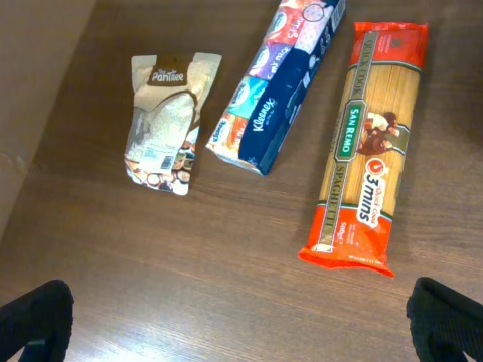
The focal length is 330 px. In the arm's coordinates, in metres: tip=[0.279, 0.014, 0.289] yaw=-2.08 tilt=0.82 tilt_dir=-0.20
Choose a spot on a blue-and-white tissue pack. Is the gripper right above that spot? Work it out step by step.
Blue-and-white tissue pack: at (277, 84)
Going straight down, the gripper lands at: (333, 292)
Gap right in the image ≈ -0.046 m
Gap up in the image ≈ 0.238 m
Image right, in the arm's axes = (cos(yaw), sin(yaw)) = (cos(-2.08), sin(-2.08)) = (-0.487, -0.873)
Image up, in the arm's axes = (-sin(yaw), cos(yaw)) = (0.873, -0.487)
Move = gap right * image right + gap up * image up = -0.046 * (-0.487, -0.873) + 0.238 * (0.873, -0.487) = (0.230, -0.076) m
New position = tip + move = (0.279, 0.014) + (0.230, -0.076) = (0.509, -0.062) m
Length of the move = sqrt(0.230^2 + (-0.076)^2) = 0.242 m
Lined up (within 0.02 m)? 0.242 >= 0.02, so no
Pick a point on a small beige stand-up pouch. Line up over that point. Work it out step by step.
Small beige stand-up pouch: at (163, 121)
Going straight down, the gripper lands at: (333, 292)
Gap right in the image ≈ -0.223 m
Gap up in the image ≈ 0.234 m
Image right, in the arm's axes = (cos(yaw), sin(yaw)) = (cos(-2.08), sin(-2.08)) = (-0.487, -0.873)
Image up, in the arm's axes = (-sin(yaw), cos(yaw)) = (0.873, -0.487)
Move = gap right * image right + gap up * image up = -0.223 * (-0.487, -0.873) + 0.234 * (0.873, -0.487) = (0.313, 0.081) m
New position = tip + move = (0.279, 0.014) + (0.313, 0.081) = (0.592, 0.095) m
Length of the move = sqrt(0.313^2 + 0.081^2) = 0.323 m
Lined up to begin with (within 0.02 m)? 0.323 >= 0.02, so no
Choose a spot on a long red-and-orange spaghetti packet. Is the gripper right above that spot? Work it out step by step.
Long red-and-orange spaghetti packet: at (364, 151)
Going straight down, the gripper lands at: (333, 292)
Gap right in the image ≈ 0.047 m
Gap up in the image ≈ 0.149 m
Image right, in the arm's axes = (cos(yaw), sin(yaw)) = (cos(-2.08), sin(-2.08)) = (-0.487, -0.873)
Image up, in the arm's axes = (-sin(yaw), cos(yaw)) = (0.873, -0.487)
Move = gap right * image right + gap up * image up = 0.047 * (-0.487, -0.873) + 0.149 * (0.873, -0.487) = (0.107, -0.114) m
New position = tip + move = (0.279, 0.014) + (0.107, -0.114) = (0.386, -0.100) m
Length of the move = sqrt(0.107^2 + (-0.114)^2) = 0.156 m
Lined up (within 0.02 m)? 0.156 >= 0.02, so no
